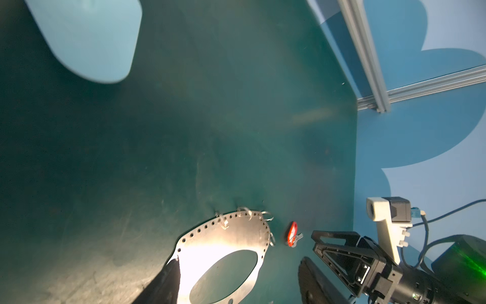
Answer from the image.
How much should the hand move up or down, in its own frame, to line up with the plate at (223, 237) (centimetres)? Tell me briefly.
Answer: It's 8.3 centimeters down in the gripper's frame.
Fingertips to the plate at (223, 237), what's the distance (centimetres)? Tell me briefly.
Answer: approx 12.8 centimeters
